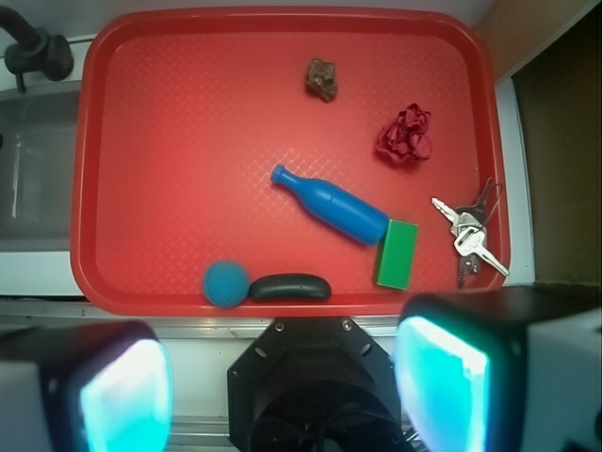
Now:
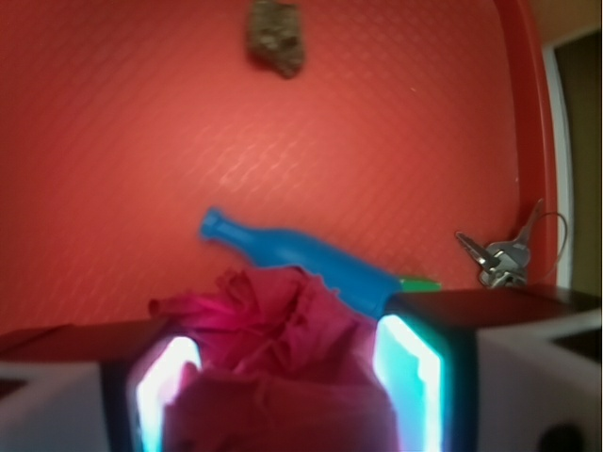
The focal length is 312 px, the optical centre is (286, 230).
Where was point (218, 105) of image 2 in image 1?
[287, 115]
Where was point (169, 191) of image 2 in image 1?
[256, 158]
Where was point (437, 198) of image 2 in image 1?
[418, 175]
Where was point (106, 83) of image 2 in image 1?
[228, 100]
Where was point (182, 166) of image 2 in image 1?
[264, 145]
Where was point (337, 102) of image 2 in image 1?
[355, 116]
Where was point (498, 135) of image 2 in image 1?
[462, 139]
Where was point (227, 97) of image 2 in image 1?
[292, 111]
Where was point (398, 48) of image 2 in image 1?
[393, 87]
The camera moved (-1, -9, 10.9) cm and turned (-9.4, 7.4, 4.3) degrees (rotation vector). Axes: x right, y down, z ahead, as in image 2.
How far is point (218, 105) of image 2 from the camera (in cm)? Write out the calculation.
Match in image 1: (287, 115)
Lens distortion: small
With the camera's turn undone = (287, 115) rotated by (9.4, -7.4, -4.3) degrees = (233, 53)
Disparity in y = 53 - 105 = -52 px
Pixels from centre = 53 - 230 = -177 px
Depth = (focal length * move down - pixels from centre * move ahead) / disparity = (312 * (-9) - (-177) * 10.9) / (-52) = (-2808 - (-1929.3)) / (-52) = -878.7 / (-52) = 16.9 cm
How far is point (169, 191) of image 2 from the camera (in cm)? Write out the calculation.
Match in image 1: (256, 158)
Lens distortion: small
With the camera's turn undone = (256, 158) rotated by (9.4, -7.4, -4.3) degrees = (204, 103)
Disparity in y = 103 - 191 = -88 px
Pixels from centre = 103 - 230 = -127 px
Depth = (focal length * move down - pixels from centre * move ahead) / disparity = (312 * (-9) - (-127) * 10.9) / (-88) = (-2808 - (-1384.3)) / (-88) = -1423.7 / (-88) = 16.2 cm
